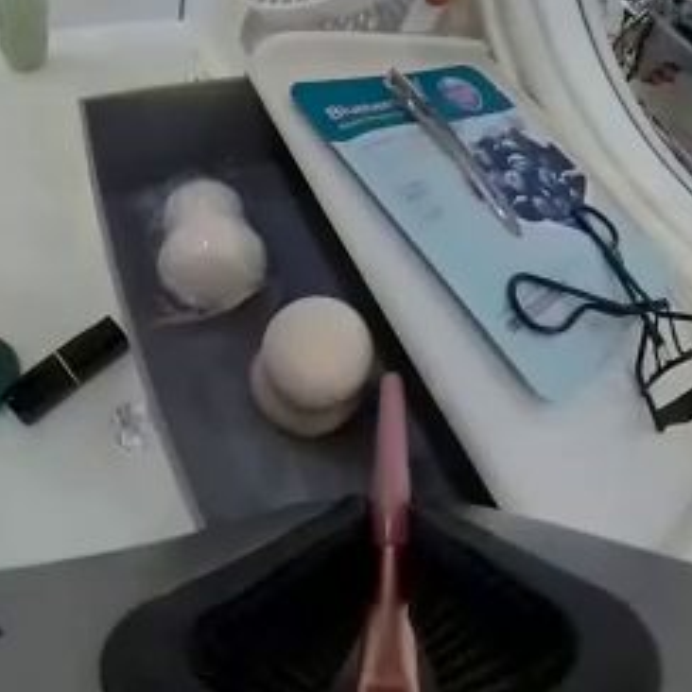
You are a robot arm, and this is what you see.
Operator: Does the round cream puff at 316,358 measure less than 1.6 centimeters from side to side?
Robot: no
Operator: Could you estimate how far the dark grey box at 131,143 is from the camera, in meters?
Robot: 0.159
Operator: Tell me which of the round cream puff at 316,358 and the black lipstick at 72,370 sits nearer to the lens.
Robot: round cream puff
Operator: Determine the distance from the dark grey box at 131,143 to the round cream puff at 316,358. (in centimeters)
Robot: 12.6
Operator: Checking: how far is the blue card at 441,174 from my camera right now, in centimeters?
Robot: 15.4
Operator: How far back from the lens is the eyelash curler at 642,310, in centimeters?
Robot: 14.1
